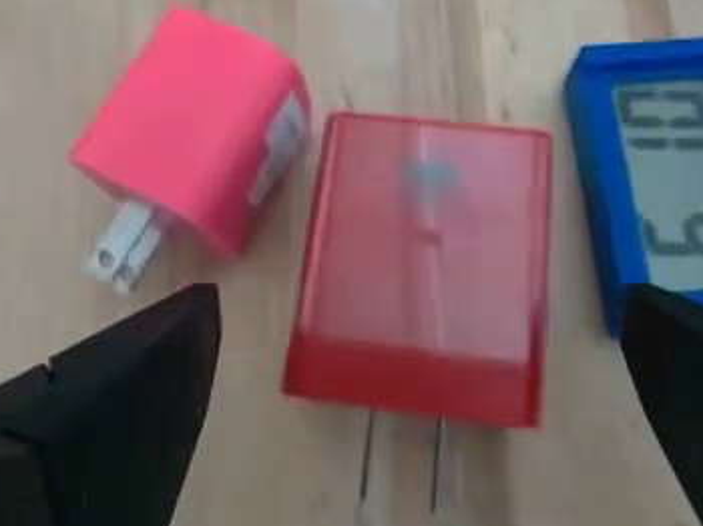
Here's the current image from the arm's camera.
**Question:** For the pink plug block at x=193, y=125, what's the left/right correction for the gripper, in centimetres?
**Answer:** Left: 4.1 centimetres

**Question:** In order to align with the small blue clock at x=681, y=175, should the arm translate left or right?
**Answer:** Right

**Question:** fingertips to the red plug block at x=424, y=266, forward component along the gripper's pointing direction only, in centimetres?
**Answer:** 0.8 centimetres

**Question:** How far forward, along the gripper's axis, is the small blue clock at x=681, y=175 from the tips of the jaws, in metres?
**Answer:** 0.030 metres

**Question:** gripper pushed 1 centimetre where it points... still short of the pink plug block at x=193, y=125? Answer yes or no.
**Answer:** Yes

